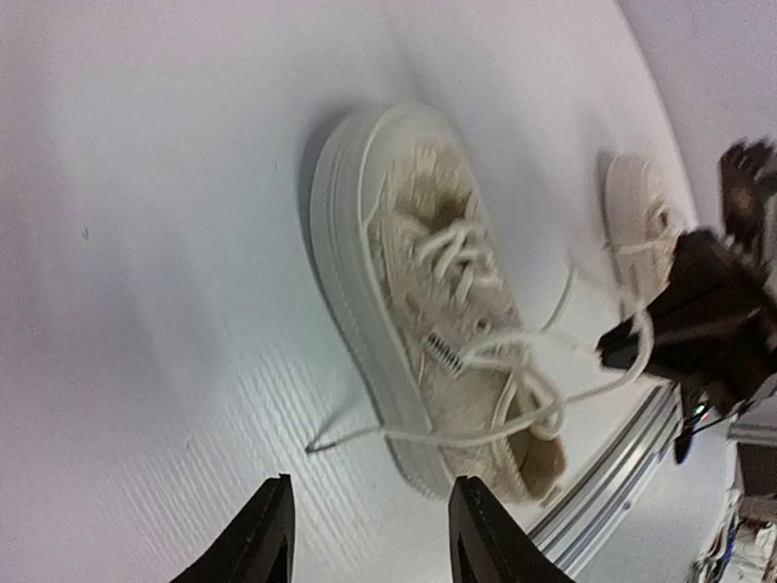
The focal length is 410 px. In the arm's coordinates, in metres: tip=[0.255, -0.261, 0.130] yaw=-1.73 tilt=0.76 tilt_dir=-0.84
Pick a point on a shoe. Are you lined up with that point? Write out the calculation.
Shoe: at (419, 296)
Going straight down, the gripper lands at: (253, 409)
Error right in the picture ≈ 0.065 m
Error up in the picture ≈ 0.057 m
Picture right, in the arm's axes = (cos(yaw), sin(yaw)) = (cos(-1.73), sin(-1.73)) = (-0.159, -0.987)
Picture up, in the arm's axes = (-sin(yaw), cos(yaw)) = (0.987, -0.159)
Move = error right * picture right + error up * picture up = 0.065 * (-0.159, -0.987) + 0.057 * (0.987, -0.159) = (0.046, -0.073) m
Goal = tip + move = (0.255, -0.261) + (0.046, -0.073) = (0.301, -0.334) m
Distance to move = sqrt(0.046^2 + (-0.073)^2) = 0.086 m
Lined up (within 0.02 m)? 0.086 >= 0.02, so no
